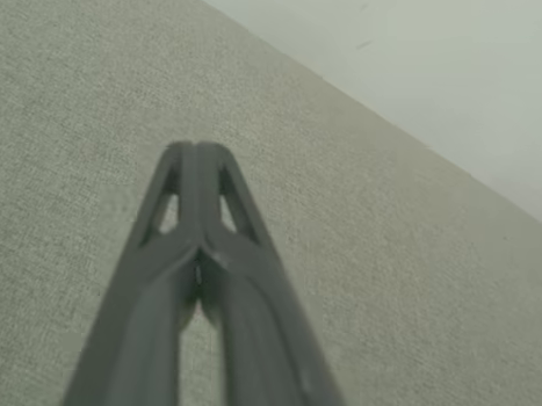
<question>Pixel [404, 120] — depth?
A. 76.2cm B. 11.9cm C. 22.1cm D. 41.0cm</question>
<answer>A</answer>
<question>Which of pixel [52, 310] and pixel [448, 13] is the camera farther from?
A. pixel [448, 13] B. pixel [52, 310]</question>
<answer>A</answer>
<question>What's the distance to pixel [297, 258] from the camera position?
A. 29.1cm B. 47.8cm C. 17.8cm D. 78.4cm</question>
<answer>A</answer>
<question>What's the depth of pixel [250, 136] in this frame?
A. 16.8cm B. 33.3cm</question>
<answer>B</answer>
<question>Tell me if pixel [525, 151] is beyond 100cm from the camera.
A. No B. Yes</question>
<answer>A</answer>
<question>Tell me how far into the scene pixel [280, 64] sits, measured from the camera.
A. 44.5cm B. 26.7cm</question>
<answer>A</answer>
